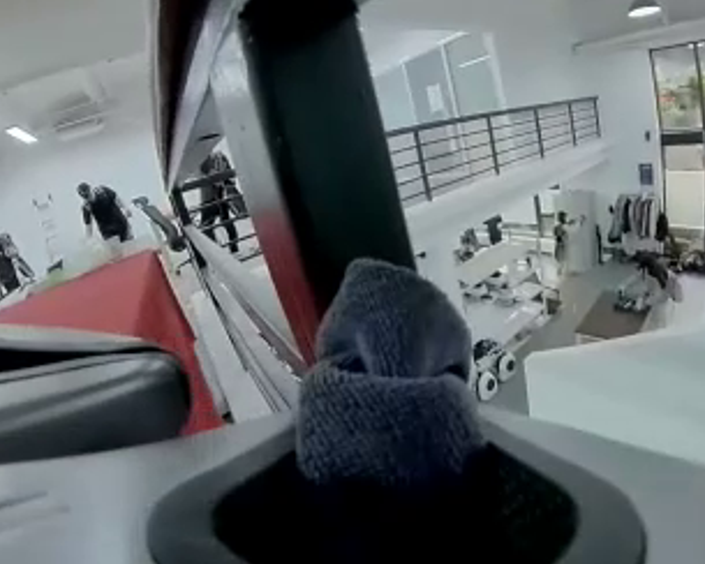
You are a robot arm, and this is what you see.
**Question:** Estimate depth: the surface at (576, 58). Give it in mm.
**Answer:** Approximately 5125 mm.

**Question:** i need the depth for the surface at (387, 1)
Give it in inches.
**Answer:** Approximately 117.7 in.

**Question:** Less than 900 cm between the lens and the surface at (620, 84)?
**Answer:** Yes.

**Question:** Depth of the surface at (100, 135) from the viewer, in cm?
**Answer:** Approximately 615.0 cm.

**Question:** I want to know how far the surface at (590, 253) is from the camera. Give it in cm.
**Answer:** Approximately 677.9 cm.

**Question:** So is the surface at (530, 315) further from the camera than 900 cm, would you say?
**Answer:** No.

